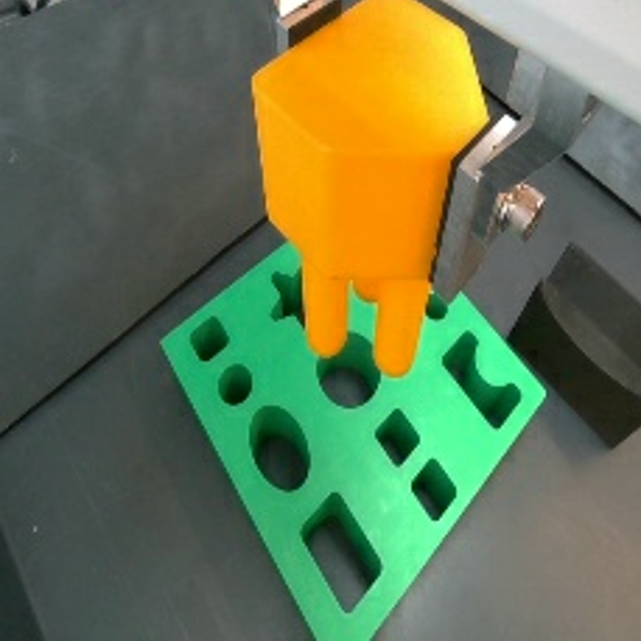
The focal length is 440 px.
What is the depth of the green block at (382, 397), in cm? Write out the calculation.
Actual span: about 22.7 cm
Edge pixels: (245, 505), (483, 319)
Apparent span = sqrt((483 - 245)^2 + (505 - 319)^2) = 302 px
Depth = focal length * actual span / apparent span = 440 * 22.7 / 302 = 33.1 cm
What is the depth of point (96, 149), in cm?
37.7
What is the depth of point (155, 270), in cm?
41.6
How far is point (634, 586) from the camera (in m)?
0.35
